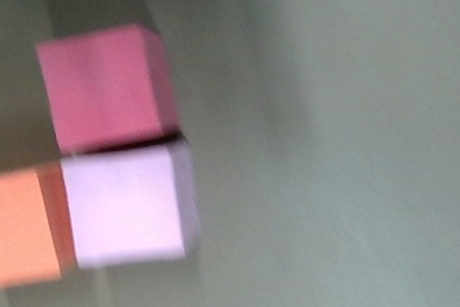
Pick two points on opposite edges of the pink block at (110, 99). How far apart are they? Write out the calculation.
Physical size ≈ 6.4 cm
Endpoints: (97, 31), (119, 144)
Size in pixels = √((119 − 97)² + (144 − 31)²) = 115 px
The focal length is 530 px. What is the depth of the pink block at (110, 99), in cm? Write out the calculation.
Depth = focal length × physical size ÷ size in pixels = 530 × 6.4 ÷ 115 = 29.5 cm
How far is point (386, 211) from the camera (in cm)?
36.3
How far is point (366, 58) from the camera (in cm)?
35.2
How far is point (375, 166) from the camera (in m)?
0.360
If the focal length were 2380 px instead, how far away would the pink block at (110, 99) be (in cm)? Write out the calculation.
Depth = focal length × physical size ÷ size in pixels = 2380 × 6.4 ÷ 115 = 132.5 cm
